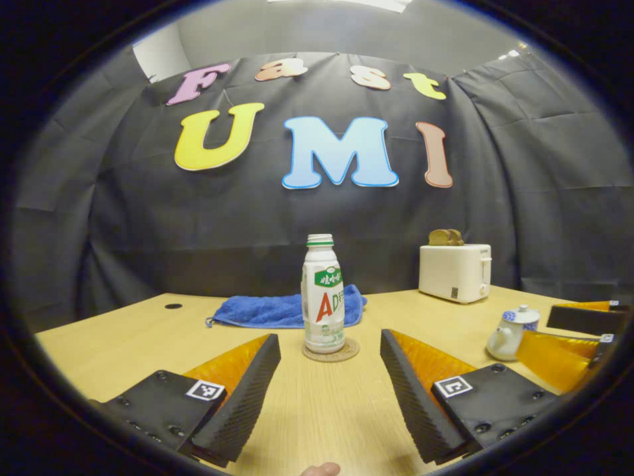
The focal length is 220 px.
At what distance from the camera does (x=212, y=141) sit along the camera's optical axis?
621 millimetres

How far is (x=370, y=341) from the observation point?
348mm

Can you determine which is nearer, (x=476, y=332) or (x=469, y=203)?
(x=476, y=332)

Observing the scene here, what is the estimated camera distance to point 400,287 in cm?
72.5

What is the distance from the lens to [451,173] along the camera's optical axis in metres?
0.798

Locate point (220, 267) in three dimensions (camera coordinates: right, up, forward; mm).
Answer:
(-317, -105, 648)

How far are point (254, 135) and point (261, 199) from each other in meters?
0.269

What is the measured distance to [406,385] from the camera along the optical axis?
0.070 metres

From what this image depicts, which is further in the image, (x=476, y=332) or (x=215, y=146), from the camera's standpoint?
(x=215, y=146)

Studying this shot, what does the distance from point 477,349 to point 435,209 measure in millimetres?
654

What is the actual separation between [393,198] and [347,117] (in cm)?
39.3

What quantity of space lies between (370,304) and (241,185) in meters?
0.574

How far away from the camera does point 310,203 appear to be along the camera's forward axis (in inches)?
26.13

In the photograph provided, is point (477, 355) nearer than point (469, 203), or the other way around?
point (477, 355)

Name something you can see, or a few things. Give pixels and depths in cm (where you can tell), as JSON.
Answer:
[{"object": "white toaster", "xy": [455, 272], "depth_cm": 51.4}, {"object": "desk", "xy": [117, 339]}, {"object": "teapot", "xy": [511, 332]}, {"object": "water bottle", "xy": [323, 295]}, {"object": "round coaster", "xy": [331, 350], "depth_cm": 30.1}, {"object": "crumpled blue towel", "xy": [284, 309], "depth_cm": 47.3}]

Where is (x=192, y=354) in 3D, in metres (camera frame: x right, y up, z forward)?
(-0.215, -0.220, 0.269)

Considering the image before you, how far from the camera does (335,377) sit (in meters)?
0.237

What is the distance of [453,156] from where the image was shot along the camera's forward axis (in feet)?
2.638
